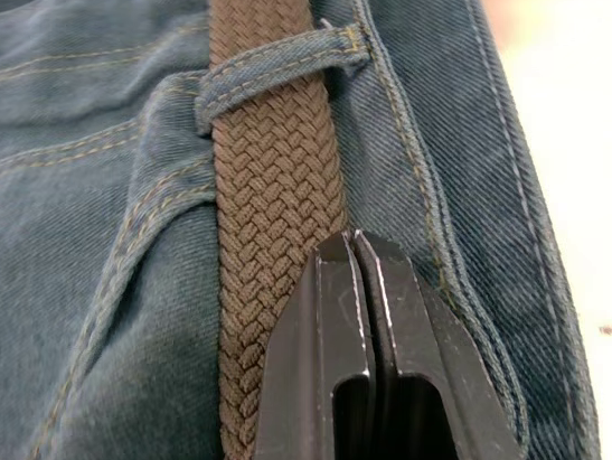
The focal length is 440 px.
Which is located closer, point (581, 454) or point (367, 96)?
point (581, 454)

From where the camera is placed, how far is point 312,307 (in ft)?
0.220

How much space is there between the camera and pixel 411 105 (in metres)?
0.102

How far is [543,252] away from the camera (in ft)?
0.265

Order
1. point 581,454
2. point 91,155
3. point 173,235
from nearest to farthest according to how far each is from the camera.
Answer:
point 581,454 → point 173,235 → point 91,155

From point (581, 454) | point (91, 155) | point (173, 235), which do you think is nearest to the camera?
point (581, 454)

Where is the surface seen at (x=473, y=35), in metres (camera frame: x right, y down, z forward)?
(0.041, -0.047, 0.104)

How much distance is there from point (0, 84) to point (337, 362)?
0.464 ft

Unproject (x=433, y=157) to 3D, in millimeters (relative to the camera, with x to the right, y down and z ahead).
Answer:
(28, -16, 96)

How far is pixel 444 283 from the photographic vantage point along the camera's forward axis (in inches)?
3.25

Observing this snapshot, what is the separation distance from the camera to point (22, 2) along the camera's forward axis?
0.508 feet

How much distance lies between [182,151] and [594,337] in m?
0.101

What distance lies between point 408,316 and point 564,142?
0.074 m

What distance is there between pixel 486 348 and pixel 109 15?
0.491 ft

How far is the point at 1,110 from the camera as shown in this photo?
13.3 cm

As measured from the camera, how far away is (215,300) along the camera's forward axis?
0.087 m

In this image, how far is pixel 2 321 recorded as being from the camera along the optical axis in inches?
4.03

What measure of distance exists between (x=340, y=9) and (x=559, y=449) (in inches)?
4.36

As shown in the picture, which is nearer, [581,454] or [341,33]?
[581,454]

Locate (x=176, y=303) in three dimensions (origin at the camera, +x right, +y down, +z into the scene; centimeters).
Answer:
(-2.5, 1.4, 8.5)

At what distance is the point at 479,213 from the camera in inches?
3.48

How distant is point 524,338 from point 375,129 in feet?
0.175
